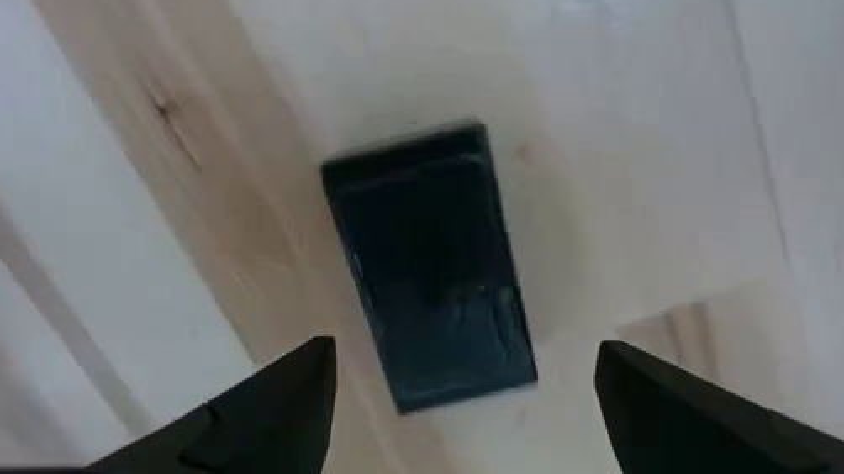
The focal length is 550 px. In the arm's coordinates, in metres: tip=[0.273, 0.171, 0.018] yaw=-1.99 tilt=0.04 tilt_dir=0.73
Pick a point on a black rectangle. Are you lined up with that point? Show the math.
Black rectangle: pixel (432, 266)
Where the gripper would land: (467, 334)
Offset right in the image ≈ -0.007 m
Offset up in the image ≈ 0.016 m
Image right, in the arm's axes = (cos(yaw), sin(yaw)) = (cos(-1.99), sin(-1.99)) = (-0.407, -0.913)
Image up, in the arm's axes = (-sin(yaw), cos(yaw)) = (0.913, -0.407)
Move = offset right * image right + offset up * image up = -0.007 * (-0.407, -0.913) + 0.016 * (0.913, -0.407) = (0.017, 0.000) m
New position = tip + move = (0.273, 0.171) + (0.017, 0.000) = (0.290, 0.171) m
Length of the move = sqrt(0.017^2 + 0.000^2) = 0.017 m
Lined up (within 0.02 m)? 0.017 < 0.02, so yes
